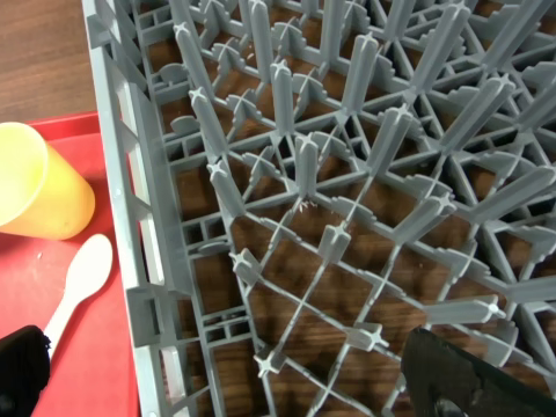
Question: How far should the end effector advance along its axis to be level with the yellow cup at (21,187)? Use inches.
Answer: 8.2 in.

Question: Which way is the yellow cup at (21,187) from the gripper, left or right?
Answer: Left.

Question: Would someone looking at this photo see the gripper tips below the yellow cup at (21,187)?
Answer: Yes.

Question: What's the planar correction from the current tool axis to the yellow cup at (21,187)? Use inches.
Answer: 6.5 in left, then 1.5 in down.

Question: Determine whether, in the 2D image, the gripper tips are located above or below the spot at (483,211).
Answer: Below.

